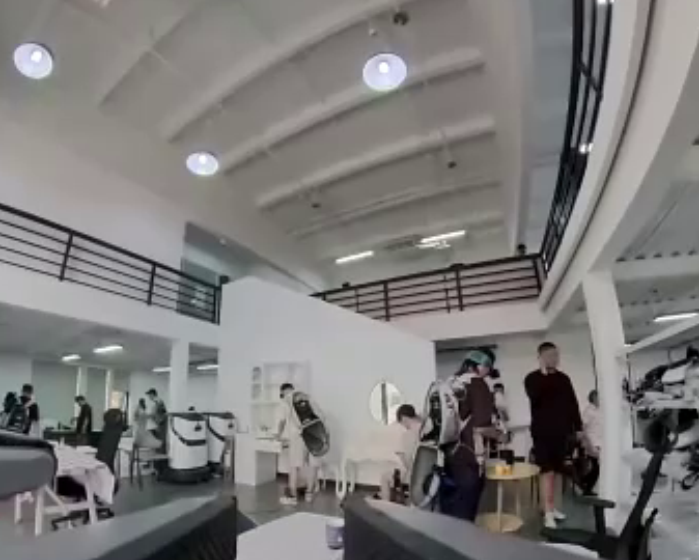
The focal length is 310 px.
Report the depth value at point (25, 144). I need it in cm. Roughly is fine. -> About 322 centimeters.
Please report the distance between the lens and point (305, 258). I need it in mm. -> Around 9333 millimeters.
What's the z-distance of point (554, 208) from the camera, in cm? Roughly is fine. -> Somewhere near 417 centimeters.
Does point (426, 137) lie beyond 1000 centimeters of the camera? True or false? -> false
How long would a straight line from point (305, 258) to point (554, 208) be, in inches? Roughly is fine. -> It's about 260 inches.
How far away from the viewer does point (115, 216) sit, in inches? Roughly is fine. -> Around 174 inches.
